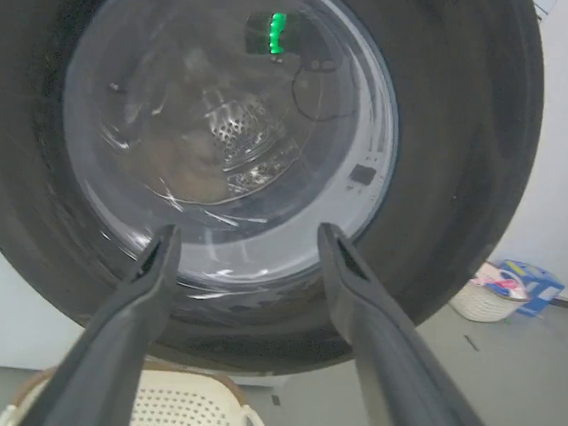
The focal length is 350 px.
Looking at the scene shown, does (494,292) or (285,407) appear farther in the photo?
(494,292)

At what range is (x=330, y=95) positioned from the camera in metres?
0.394

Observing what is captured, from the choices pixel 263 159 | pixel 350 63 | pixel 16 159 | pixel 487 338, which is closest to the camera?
pixel 16 159

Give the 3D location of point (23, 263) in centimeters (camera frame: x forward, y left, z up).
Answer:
(34.6, 28.1, -5.5)

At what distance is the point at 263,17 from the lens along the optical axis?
13.19 inches

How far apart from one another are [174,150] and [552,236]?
176.6 centimetres

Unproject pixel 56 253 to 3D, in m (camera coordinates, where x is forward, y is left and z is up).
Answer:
(0.353, 0.246, -0.045)

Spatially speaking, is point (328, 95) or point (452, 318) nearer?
point (328, 95)

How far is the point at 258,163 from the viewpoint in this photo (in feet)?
1.417

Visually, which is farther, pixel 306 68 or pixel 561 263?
pixel 561 263

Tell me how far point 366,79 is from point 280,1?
0.117 m

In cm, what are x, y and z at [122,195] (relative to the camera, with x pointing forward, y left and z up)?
(39.8, 19.3, 2.1)

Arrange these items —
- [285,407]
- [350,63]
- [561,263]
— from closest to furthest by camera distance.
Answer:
[350,63], [285,407], [561,263]

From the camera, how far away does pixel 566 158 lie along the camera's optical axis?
53.61 inches

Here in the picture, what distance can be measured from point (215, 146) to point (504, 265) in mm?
1521

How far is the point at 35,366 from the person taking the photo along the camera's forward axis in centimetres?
48.1

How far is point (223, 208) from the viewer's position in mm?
447

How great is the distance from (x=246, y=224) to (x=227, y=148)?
0.336ft

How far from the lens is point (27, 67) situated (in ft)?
0.902

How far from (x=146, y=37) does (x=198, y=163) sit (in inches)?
5.79

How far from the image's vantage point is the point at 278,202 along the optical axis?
17.80 inches

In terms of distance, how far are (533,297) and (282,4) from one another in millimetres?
1731

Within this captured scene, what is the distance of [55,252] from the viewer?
352 millimetres
